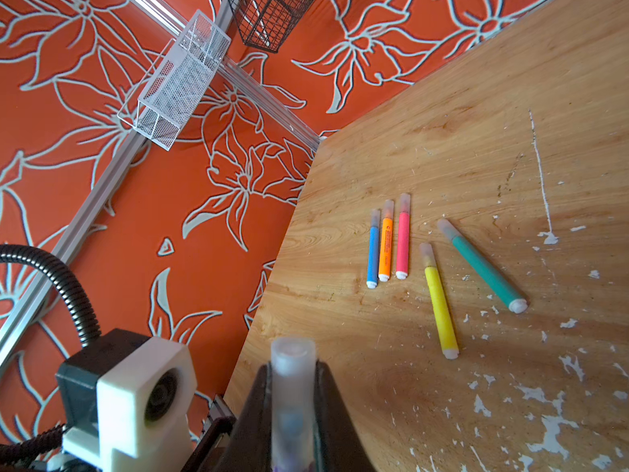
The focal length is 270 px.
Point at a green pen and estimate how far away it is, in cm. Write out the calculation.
Pixel: (485, 269)
Opposite edges: (438, 221), (524, 311)
Size in pixels = √((524 − 438)² + (311 − 221)²) = 124 px
Real size ≈ 13.3 cm
Distance from the camera = focal length × real size / size in pixels = 270 × 13.3 / 124 = 29.0 cm
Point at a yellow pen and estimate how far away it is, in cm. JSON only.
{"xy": [438, 307], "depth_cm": 30.5}
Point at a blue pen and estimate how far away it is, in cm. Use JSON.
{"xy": [373, 255], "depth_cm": 42.7}
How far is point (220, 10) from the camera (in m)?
0.604
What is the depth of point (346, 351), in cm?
39.7
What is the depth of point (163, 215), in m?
0.643
